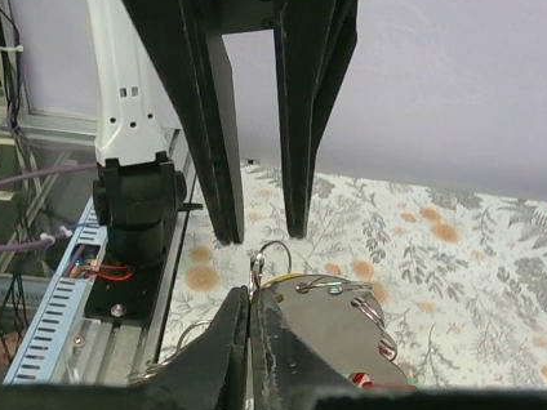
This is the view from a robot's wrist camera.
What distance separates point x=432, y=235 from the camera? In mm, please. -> ~710 mm
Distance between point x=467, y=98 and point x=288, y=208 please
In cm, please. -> ~72.7 cm
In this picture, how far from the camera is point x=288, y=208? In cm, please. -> ~15.0 cm
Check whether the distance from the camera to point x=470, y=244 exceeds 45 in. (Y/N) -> N
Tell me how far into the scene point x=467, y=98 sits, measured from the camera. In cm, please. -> ~79.4 cm
